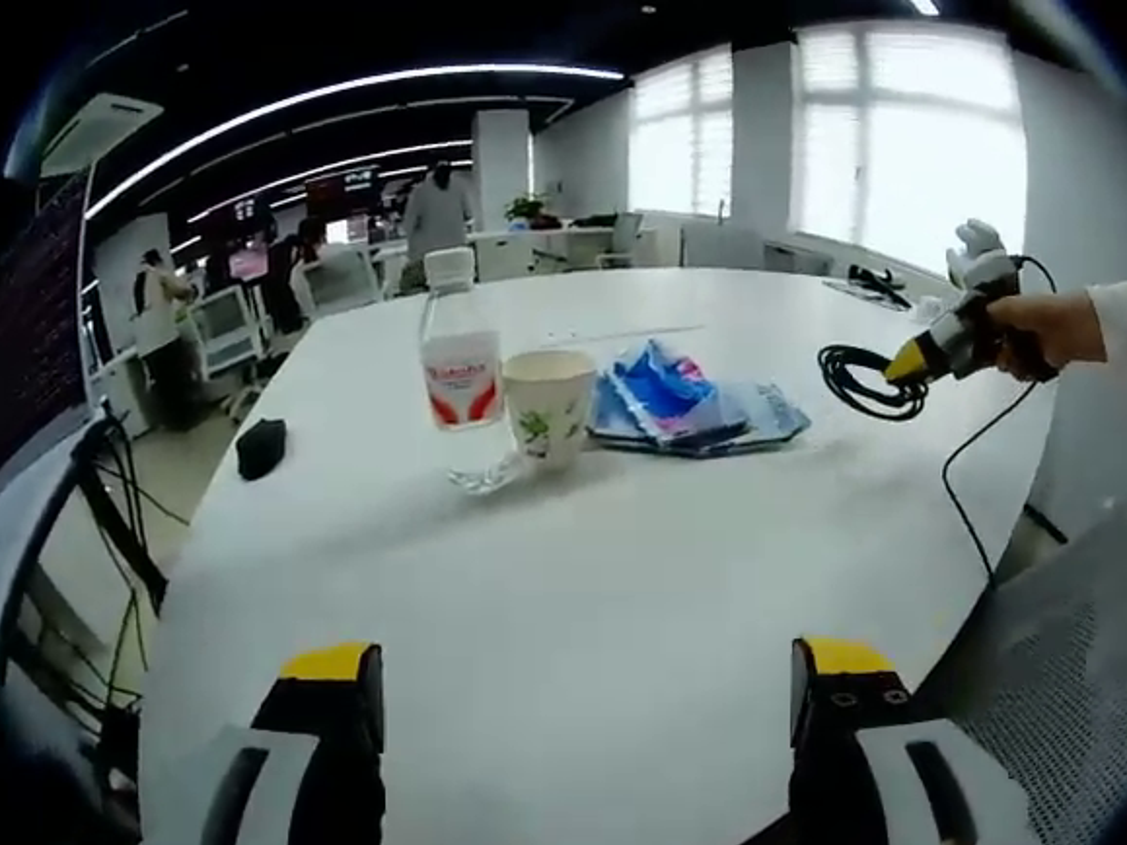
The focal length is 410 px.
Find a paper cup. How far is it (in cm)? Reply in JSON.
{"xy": [547, 384], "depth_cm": 28.0}
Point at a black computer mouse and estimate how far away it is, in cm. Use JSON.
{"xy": [263, 446], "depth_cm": 32.9}
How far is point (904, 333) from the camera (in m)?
0.80
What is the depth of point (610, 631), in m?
0.21
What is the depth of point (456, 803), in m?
0.13
